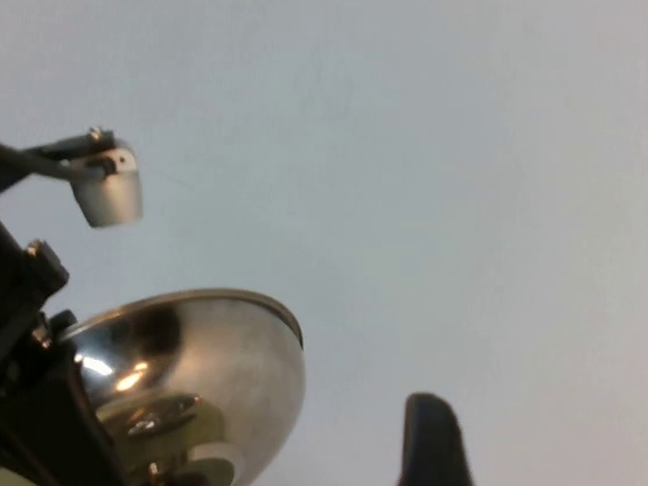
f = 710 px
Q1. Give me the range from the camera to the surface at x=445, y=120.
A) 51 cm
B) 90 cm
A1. A)

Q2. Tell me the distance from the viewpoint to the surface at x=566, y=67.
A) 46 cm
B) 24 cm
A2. A)

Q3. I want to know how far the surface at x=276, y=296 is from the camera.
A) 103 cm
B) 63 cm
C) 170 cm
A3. B)

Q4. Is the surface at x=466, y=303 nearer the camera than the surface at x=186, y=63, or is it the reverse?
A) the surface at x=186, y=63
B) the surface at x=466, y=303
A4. B)

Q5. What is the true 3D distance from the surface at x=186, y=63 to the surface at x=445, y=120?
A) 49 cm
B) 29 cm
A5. B)

